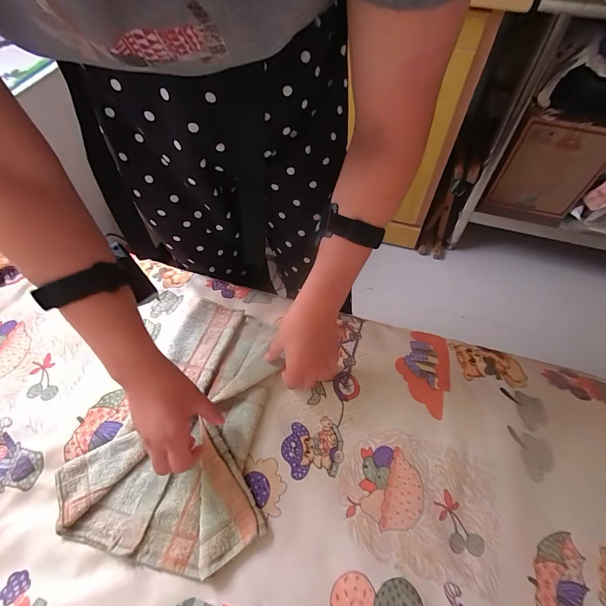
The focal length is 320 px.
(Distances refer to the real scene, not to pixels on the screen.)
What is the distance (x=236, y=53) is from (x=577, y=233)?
4.395 ft

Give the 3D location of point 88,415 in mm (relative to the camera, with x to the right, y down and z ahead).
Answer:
(-267, 144, 424)

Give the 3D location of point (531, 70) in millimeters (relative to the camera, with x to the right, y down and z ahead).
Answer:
(561, -563, 757)

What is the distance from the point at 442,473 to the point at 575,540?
0.150 meters

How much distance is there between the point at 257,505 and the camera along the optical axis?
14.63 inches

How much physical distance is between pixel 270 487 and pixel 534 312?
4.004ft

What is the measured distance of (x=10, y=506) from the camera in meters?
0.383

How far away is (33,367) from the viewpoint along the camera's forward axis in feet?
1.520

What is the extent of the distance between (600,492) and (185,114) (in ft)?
2.018

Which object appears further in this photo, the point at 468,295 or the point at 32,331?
the point at 468,295

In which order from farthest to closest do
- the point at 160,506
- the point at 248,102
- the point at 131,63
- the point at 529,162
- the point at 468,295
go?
the point at 468,295 → the point at 529,162 → the point at 160,506 → the point at 248,102 → the point at 131,63

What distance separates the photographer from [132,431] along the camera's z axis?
0.404m

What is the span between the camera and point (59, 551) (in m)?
0.358

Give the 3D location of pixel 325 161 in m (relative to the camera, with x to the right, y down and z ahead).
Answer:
(0.033, -0.182, 0.418)

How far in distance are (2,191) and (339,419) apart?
394 millimetres

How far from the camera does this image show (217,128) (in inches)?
13.53

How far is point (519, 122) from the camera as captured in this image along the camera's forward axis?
0.891 m

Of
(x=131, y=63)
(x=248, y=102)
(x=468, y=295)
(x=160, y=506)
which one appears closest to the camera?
(x=131, y=63)

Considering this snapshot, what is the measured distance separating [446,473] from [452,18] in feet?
1.388

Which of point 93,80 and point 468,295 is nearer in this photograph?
point 93,80

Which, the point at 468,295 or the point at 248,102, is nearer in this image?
the point at 248,102

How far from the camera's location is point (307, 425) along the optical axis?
410 mm

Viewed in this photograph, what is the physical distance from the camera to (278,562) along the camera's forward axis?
1.122ft
